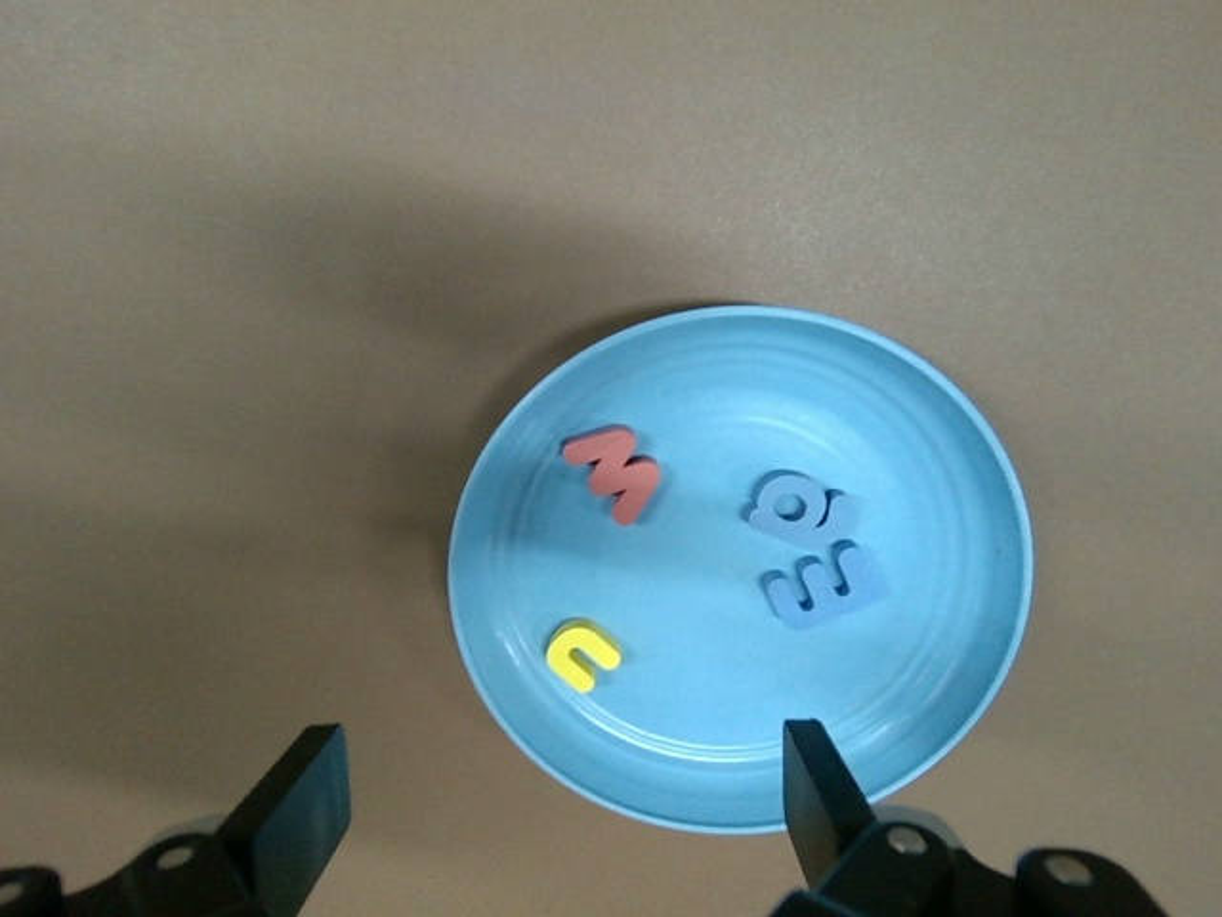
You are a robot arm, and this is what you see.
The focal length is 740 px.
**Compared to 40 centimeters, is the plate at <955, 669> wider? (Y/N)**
N

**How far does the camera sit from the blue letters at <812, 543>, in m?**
Roughly 0.26 meters from the viewpoint.

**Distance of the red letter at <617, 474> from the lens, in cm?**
25 centimeters.

